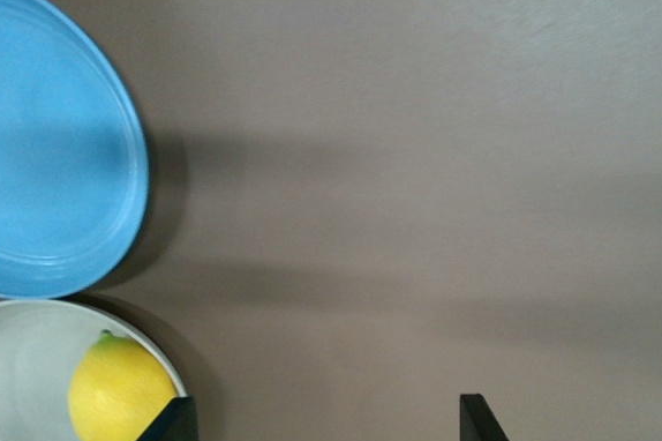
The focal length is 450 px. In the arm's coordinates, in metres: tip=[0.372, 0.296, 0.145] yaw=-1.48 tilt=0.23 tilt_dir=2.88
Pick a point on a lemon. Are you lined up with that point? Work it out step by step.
Lemon: pixel (121, 387)
Spot straight below the gripper: (358, 255)
Offset right in the image ≈ -0.155 m
Offset up in the image ≈ -0.077 m
Image right, in the arm's axes = (cos(yaw), sin(yaw)) = (cos(-1.48), sin(-1.48)) = (0.091, -0.996)
Image up, in the arm's axes = (-sin(yaw), cos(yaw)) = (0.996, 0.091)
Move = offset right × image right + offset up × image up = -0.155 × (0.091, -0.996) + (-0.077) × (0.996, 0.091) = (-0.091, 0.147) m
Target = tip + move = (0.372, 0.296) + (-0.091, 0.147) = (0.281, 0.443) m
Length of the move = √((-0.091)² + 0.147²) = 0.173 m
Lined up (within 0.02 m)? 0.173 ≥ 0.02, so no
